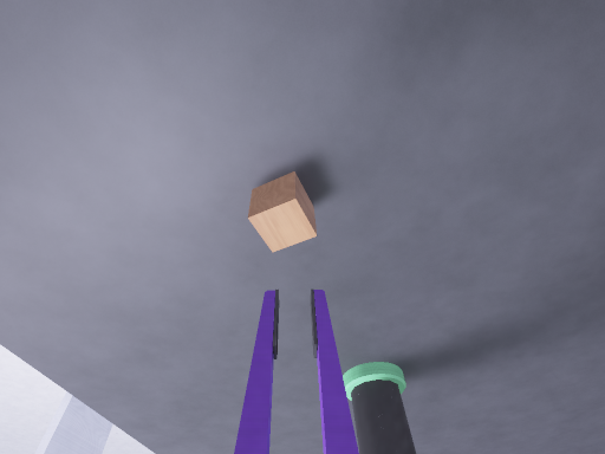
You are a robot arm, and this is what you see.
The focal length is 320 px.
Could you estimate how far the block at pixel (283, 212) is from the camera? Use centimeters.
Around 23.3 centimeters.
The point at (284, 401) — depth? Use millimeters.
It's 517 millimeters away.
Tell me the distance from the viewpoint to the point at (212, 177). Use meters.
Looks like 0.257 meters.
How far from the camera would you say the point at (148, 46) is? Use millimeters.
It's roughly 198 millimeters from the lens.
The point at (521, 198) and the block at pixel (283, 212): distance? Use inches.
Somewhere around 8.3 inches.
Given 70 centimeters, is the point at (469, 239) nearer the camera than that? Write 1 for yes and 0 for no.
1
